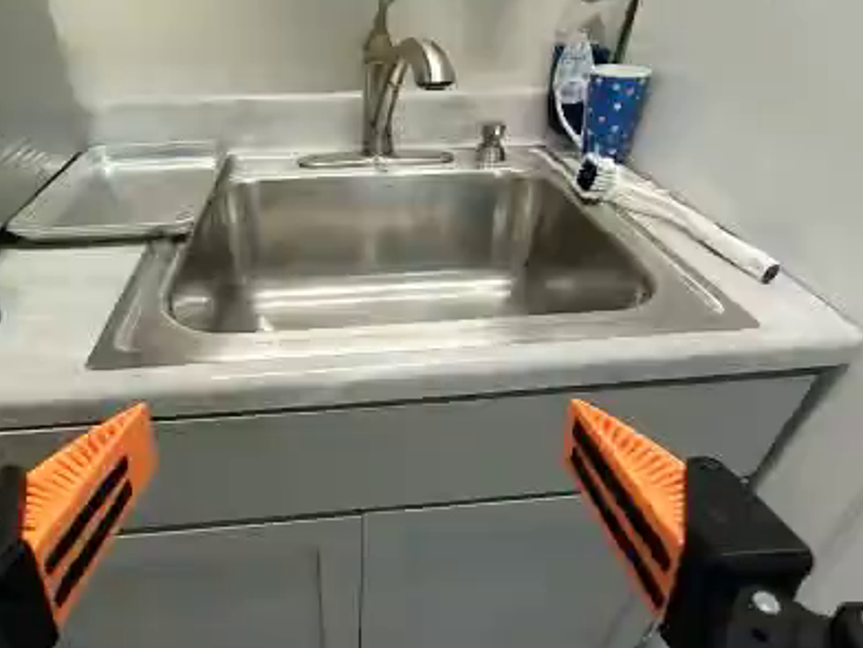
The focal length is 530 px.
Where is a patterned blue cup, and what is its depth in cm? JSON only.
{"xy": [615, 104], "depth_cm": 80.6}
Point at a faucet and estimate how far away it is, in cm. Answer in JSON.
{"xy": [390, 56], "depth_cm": 73.0}
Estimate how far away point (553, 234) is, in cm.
80.8
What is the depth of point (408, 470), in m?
0.529
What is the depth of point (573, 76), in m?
0.862
